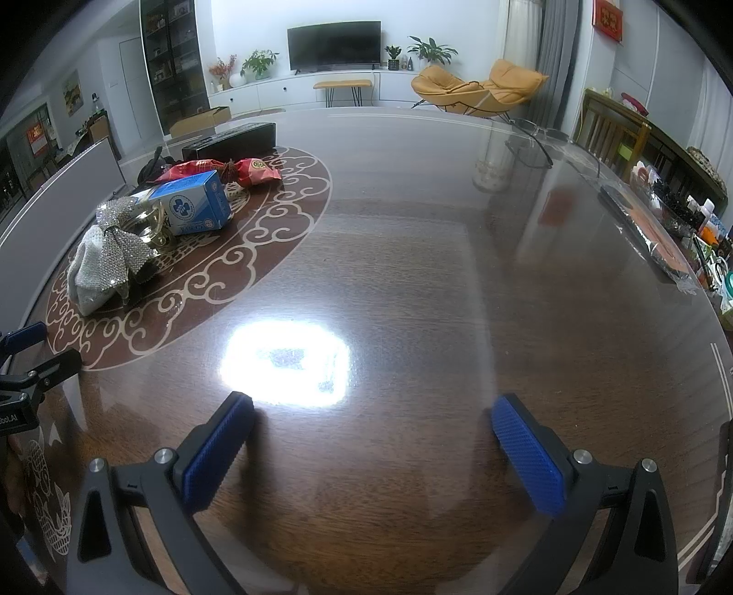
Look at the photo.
Checking: how far is pixel (x=467, y=509) from my camera right now?
a) 86 mm
b) 51 mm
a
Need to know how much deeper pixel (x=371, y=103) is than pixel (x=371, y=468).
a) 1968 mm
b) 642 mm
c) 367 mm
d) 1124 mm
a
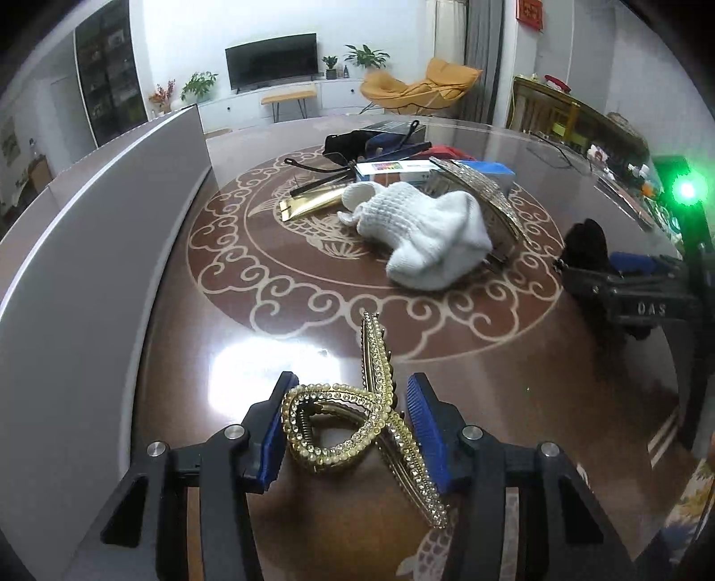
Checking: how far is pixel (x=216, y=328) from my camera right now?
a) 151 mm
b) 69 mm
a
Need to know how much deeper pixel (x=285, y=119) is than pixel (x=167, y=448).
a) 1122 mm
b) 617 mm
c) 2043 mm
c
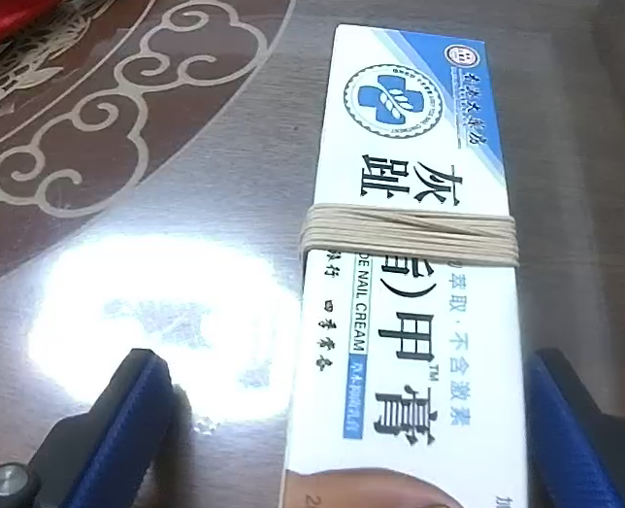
Checking: how far is pixel (x=27, y=310) from my camera right now?
a) 137 mm
b) 272 mm
a
